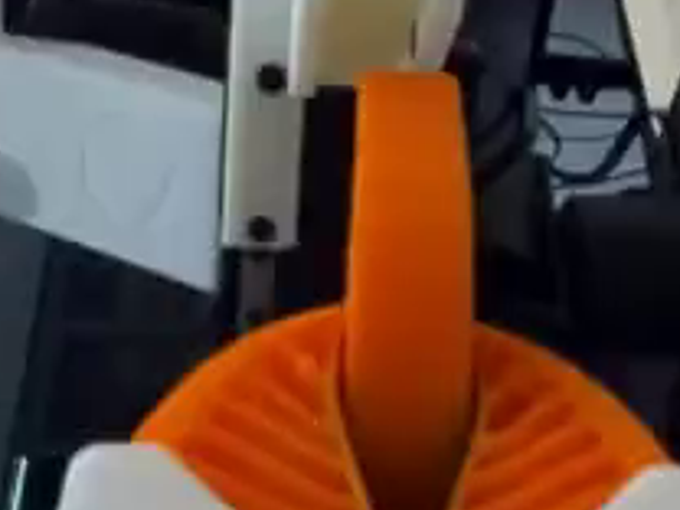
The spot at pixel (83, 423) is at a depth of 425cm.
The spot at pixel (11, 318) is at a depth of 408cm.
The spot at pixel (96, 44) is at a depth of 38cm.
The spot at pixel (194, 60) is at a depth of 37cm.
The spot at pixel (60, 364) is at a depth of 436cm.
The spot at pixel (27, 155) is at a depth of 37cm.
